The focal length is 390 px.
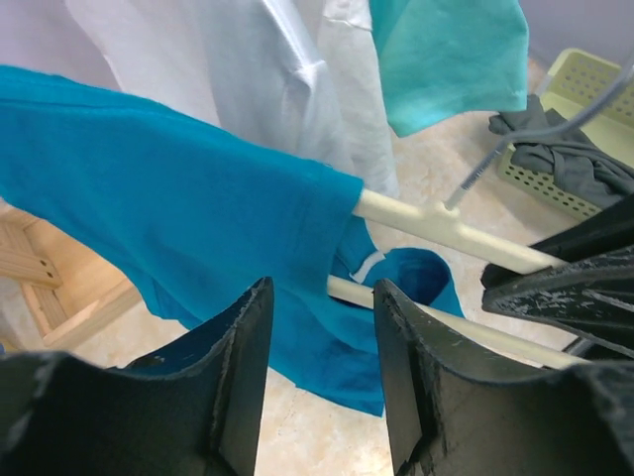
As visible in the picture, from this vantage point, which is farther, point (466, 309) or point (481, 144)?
point (481, 144)

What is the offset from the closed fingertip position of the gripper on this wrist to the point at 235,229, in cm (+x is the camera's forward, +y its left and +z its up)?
(0.8, 3.6, 2.3)

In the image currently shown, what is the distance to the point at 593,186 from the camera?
1.541 feet

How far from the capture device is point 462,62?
12.08 inches

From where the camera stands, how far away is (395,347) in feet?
0.342

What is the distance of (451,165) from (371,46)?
399 mm

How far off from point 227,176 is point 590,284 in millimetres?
135

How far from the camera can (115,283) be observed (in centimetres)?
57.5

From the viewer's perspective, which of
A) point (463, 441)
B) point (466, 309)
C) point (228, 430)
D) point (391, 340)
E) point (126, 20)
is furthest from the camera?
point (466, 309)

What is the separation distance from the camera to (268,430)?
1.632 feet

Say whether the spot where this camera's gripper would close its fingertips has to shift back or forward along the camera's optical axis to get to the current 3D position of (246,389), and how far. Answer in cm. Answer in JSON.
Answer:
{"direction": "back", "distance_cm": 5.0}

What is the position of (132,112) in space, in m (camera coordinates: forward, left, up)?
(0.127, 0.063, 0.042)

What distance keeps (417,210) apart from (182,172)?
0.085m

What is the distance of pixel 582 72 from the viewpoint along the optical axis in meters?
0.585

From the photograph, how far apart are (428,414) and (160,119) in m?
0.118

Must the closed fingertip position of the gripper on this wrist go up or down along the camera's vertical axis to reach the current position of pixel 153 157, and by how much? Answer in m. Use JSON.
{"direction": "up", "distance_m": 0.048}

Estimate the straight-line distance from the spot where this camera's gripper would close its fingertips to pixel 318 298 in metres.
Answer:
0.036

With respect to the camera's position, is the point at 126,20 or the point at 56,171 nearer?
the point at 56,171

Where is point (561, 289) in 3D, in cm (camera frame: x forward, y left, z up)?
(14.2, -8.9, -1.9)

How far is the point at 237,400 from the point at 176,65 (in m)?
0.359

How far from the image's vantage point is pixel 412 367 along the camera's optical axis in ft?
0.276

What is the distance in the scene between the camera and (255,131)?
0.904 ft

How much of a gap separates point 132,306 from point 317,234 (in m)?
0.510

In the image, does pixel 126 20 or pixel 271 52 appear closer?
pixel 271 52

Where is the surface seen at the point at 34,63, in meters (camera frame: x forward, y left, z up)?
(0.575, 0.432, 0.262)

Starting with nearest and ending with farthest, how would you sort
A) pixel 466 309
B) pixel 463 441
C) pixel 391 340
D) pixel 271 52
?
pixel 463 441 < pixel 391 340 < pixel 271 52 < pixel 466 309

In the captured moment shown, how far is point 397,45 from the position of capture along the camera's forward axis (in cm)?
30.3
